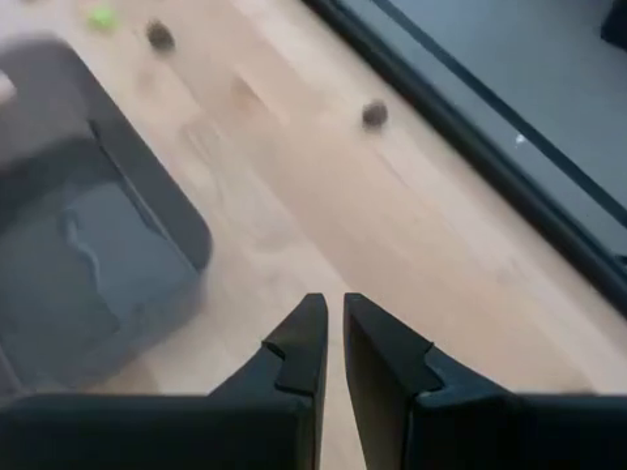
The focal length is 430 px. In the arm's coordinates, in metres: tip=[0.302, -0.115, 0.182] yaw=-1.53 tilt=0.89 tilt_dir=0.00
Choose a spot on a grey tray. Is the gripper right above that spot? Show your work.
Grey tray: pixel (25, 78)
Going straight down, the gripper lands at: (290, 411)
Gap right in the image ≈ -0.180 m
Gap up in the image ≈ 0.191 m
Image right, in the arm's axes = (cos(yaw), sin(yaw)) = (cos(-1.53), sin(-1.53)) = (0.041, -0.999)
Image up, in the arm's axes = (-sin(yaw), cos(yaw)) = (0.999, 0.041)
Move = gap right * image right + gap up * image up = -0.180 * (0.041, -0.999) + 0.191 * (0.999, 0.041) = (0.183, 0.188) m
New position = tip + move = (0.302, -0.115) + (0.183, 0.188) = (0.485, 0.073) m
Distance to move = sqrt(0.183^2 + 0.188^2) = 0.262 m
Lined up (within 0.02 m)? 0.262 >= 0.02, so no
